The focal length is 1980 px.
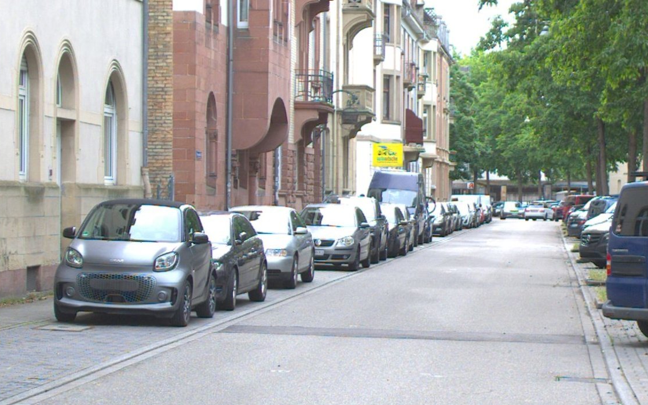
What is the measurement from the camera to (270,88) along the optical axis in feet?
155

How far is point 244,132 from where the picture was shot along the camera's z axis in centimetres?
4714

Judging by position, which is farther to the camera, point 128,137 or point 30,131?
point 128,137

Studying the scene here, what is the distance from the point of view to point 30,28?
28.4 metres

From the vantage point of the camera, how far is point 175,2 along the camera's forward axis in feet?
142

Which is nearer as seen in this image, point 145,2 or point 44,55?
point 44,55

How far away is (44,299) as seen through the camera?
28.8m

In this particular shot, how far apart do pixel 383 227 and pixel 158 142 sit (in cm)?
868

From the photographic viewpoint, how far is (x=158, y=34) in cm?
3733

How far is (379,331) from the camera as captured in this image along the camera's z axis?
24874 mm

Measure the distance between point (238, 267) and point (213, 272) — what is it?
2672 mm

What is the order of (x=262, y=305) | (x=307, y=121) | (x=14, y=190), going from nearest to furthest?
(x=14, y=190)
(x=262, y=305)
(x=307, y=121)

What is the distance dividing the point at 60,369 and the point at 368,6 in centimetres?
5363

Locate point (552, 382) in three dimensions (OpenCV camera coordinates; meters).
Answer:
(2.20, 1.72, 19.06)

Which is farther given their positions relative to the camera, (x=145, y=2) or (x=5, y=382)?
(x=145, y=2)

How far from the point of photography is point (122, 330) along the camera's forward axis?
23.6 m

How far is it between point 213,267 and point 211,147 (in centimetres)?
1831

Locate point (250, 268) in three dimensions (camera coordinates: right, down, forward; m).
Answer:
(-1.05, 0.93, 28.36)

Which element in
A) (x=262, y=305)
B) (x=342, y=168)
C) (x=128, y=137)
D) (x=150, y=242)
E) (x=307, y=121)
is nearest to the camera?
(x=150, y=242)

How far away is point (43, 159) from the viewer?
3003 cm

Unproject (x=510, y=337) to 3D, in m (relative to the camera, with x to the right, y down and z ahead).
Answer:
(2.31, 1.66, 24.57)

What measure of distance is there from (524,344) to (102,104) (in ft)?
38.4

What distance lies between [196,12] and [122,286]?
19538 millimetres
